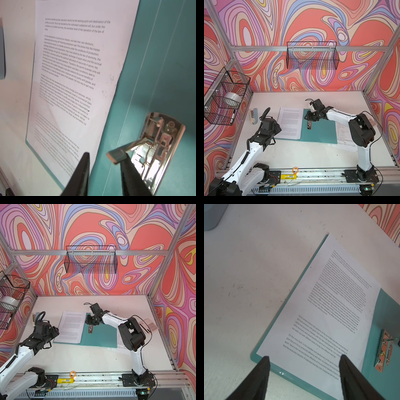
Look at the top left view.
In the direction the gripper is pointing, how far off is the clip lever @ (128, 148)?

~0.2 inches

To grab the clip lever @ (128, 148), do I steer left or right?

right

